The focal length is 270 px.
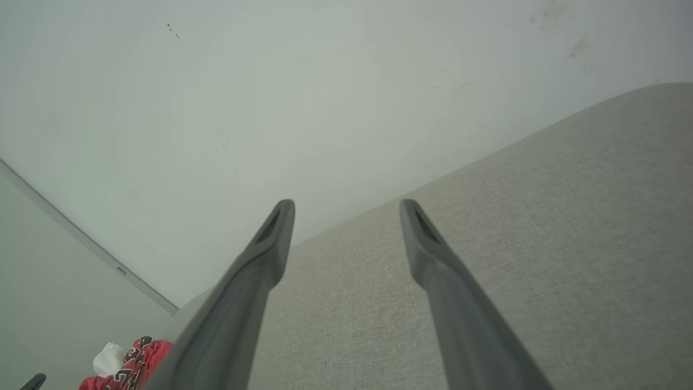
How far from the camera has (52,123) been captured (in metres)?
0.712

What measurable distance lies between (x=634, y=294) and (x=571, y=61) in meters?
0.517

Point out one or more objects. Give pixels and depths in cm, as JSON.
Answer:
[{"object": "garment", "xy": [128, 368], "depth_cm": 43.6}]

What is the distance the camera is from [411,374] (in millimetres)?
210

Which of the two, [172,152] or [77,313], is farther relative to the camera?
[77,313]

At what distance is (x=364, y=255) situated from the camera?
370 mm

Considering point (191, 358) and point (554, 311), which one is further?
point (554, 311)

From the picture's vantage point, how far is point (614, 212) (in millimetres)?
217

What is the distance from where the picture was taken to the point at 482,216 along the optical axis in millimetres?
301

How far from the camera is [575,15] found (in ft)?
1.482

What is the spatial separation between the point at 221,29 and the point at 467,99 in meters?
0.539

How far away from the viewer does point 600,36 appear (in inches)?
18.12

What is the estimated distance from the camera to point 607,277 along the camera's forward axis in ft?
0.603

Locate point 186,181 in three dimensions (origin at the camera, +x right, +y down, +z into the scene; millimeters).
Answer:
(-451, -31, 745)

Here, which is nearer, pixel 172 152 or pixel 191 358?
pixel 191 358

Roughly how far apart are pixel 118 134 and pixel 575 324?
0.971 meters

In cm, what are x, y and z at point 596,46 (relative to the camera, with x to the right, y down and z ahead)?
(47.8, -27.5, 47.0)

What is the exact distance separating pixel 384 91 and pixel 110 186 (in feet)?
2.842
